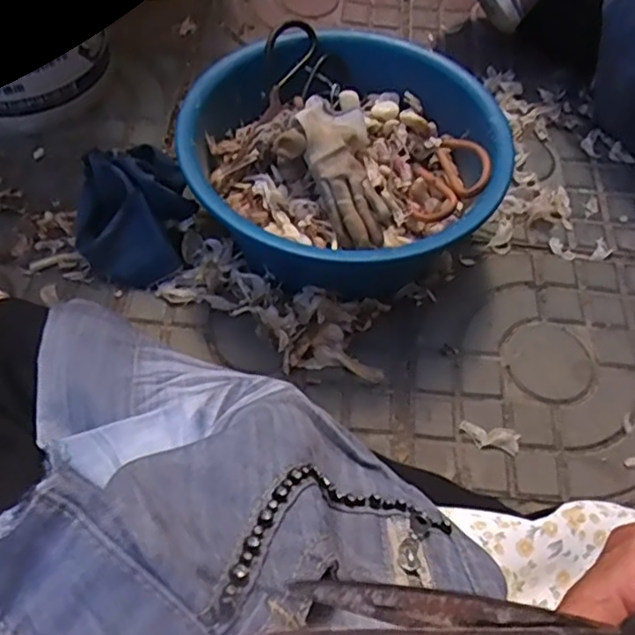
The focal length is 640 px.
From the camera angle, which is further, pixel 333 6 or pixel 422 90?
pixel 333 6

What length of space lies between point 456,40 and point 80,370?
735mm

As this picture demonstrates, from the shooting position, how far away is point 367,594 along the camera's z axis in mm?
186

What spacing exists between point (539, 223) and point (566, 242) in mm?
38

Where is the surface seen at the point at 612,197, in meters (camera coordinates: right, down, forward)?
(0.365, -0.149, 0.796)

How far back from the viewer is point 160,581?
175 millimetres

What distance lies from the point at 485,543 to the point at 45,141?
713mm

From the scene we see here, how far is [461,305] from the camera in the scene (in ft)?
2.33

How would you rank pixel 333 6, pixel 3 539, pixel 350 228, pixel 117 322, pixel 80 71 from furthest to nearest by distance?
pixel 333 6 → pixel 80 71 → pixel 350 228 → pixel 117 322 → pixel 3 539

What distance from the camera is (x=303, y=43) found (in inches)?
28.89

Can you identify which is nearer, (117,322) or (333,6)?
(117,322)

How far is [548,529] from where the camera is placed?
321mm

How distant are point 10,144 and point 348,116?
421 millimetres

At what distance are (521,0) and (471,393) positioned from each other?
1.698ft

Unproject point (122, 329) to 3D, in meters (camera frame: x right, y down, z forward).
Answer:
(-0.166, 0.010, 0.549)

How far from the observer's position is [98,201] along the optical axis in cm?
70.1

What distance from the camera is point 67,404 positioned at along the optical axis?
1.531ft

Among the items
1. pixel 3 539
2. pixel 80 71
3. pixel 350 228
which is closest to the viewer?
pixel 3 539

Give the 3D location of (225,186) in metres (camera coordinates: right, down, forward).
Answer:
(-0.098, -0.140, 0.684)

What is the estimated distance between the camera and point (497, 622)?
7.61 inches

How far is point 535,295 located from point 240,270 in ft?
1.08

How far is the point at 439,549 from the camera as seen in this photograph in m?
0.27

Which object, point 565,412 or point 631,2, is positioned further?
point 631,2
